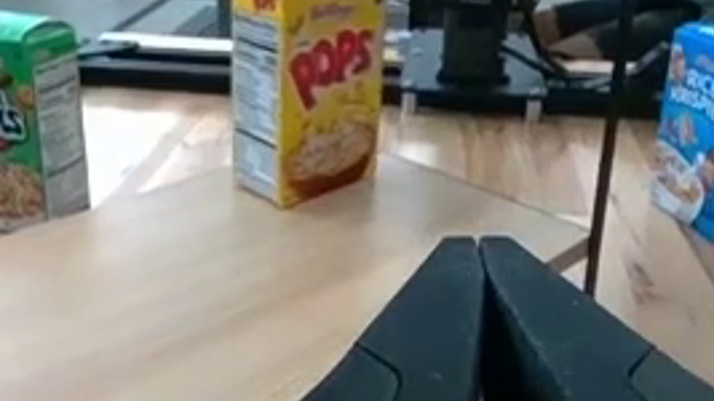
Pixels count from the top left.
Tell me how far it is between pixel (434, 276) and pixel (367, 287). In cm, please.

30.8cm

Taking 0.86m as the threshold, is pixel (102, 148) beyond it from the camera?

no

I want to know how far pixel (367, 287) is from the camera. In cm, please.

39.8cm

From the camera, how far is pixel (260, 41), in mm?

439mm

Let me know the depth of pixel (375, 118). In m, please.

0.494m

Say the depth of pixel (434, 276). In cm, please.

9.2cm

